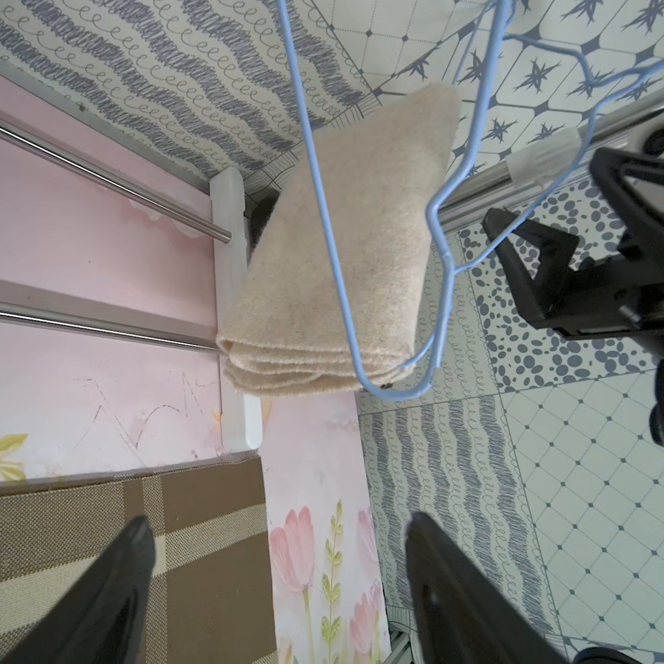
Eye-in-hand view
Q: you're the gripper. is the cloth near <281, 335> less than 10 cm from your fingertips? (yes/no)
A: No
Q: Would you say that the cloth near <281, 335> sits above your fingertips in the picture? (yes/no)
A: Yes
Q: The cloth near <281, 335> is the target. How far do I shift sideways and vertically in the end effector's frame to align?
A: 0.1 cm to the right; 5.0 cm down
